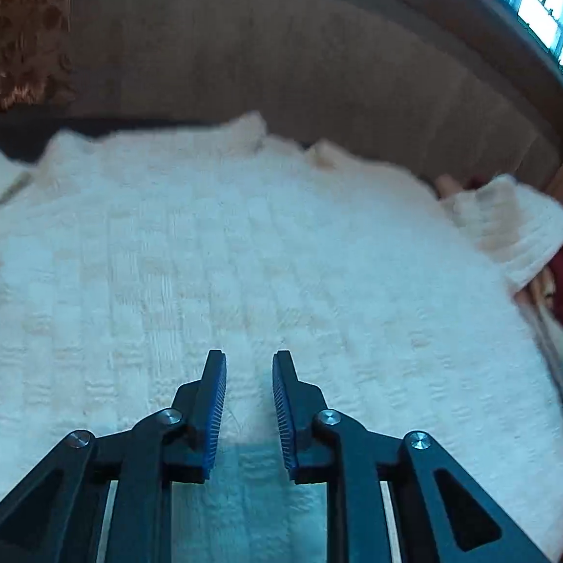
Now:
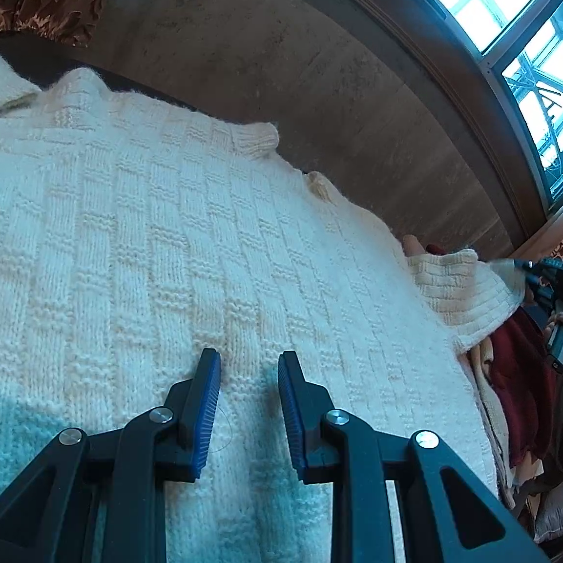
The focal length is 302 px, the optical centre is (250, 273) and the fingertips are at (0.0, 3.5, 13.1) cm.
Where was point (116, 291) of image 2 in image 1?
[115, 325]
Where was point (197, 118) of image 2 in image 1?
[179, 138]
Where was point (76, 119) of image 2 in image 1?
[66, 186]
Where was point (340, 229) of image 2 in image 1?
[350, 197]
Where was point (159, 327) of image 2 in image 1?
[152, 346]
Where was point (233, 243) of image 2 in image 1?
[220, 253]
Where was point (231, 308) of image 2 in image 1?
[218, 316]
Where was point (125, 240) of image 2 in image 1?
[120, 280]
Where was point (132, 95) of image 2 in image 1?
[115, 139]
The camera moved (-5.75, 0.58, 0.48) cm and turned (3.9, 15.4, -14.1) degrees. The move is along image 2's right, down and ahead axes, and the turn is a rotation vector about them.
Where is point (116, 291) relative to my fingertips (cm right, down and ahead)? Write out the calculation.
Match in image 1: (115, 325)
Lens distortion: large, but it has little effect on this depth
Corrected for the turn = (115, 325) rotated by (-3.9, -15.4, 14.1) degrees = (-15, 305)
Shift in x = -15 - 116 = -131 px
Pixels from centre = -15 - 250 = -265 px
Depth = (focal length · move right - pixels from centre · move ahead) / shift = (302 · (-5.75) - (-265) · 0.48) / (-131) = (-1736.5 - (-127.2)) / (-131) = -1609.3 / (-131) = 12.3 cm
Right of the camera ≈ -5.9 cm
Down from the camera ≈ 0.8 cm
From the fingertips = (right, down, depth) - fingertips = (-5.9, 0.8, 12.3) - (0.0, 3.5, 13.1) = (-5.9, -2.7, -0.8) cm
Between the fingers? no
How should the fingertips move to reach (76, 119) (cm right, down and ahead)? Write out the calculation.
Match in image 1: (66, 186)
Lens distortion: large, but it has little effect on this depth
Corrected for the turn = (66, 186) rotated by (-3.9, -15.4, 14.1) degrees = (-30, 130)
Shift in x = -30 - 76 = -106 px
Pixels from centre = -30 - 250 = -280 px
Depth = (focal length · move right - pixels from centre · move ahead) / shift = (302 · (-5.75) - (-280) · 0.48) / (-106) = (-1736.5 - (-134.4)) / (-106) = -1602.1 / (-106) = 15.1 cm
Right of the camera ≈ -11.2 cm
Down from the camera ≈ -9.9 cm
From the fingertips = (right, down, depth) - fingertips = (-11.2, -9.9, 15.1) - (0.0, 3.5, 13.1) = (-11.2, -13.4, 2.0) cm
Between the fingers? no
